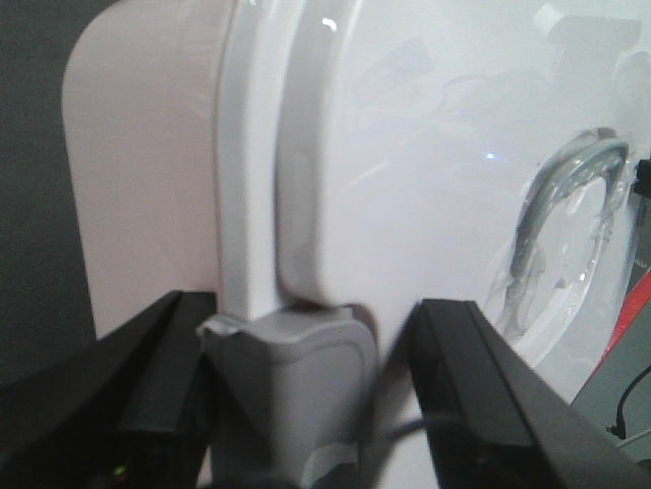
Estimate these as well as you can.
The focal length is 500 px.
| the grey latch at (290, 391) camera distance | 84 mm |
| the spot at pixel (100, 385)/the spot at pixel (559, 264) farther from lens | the spot at pixel (559, 264) |
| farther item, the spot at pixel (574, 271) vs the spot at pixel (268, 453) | the spot at pixel (574, 271) |
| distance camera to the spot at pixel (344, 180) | 86 mm |
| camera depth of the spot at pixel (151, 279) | 114 mm |
